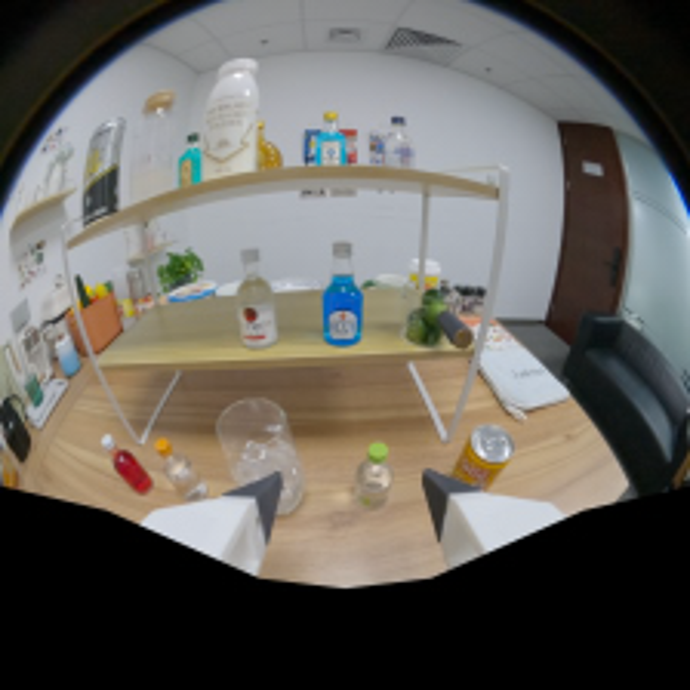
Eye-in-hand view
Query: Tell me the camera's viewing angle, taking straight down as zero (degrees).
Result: About 60°.
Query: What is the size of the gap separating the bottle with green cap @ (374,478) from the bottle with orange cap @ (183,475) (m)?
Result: About 0.178 m.
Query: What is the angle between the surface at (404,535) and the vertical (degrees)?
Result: About 90°.
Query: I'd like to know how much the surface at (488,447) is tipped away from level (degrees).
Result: About 5°.
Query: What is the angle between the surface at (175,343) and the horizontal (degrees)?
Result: About 0°.
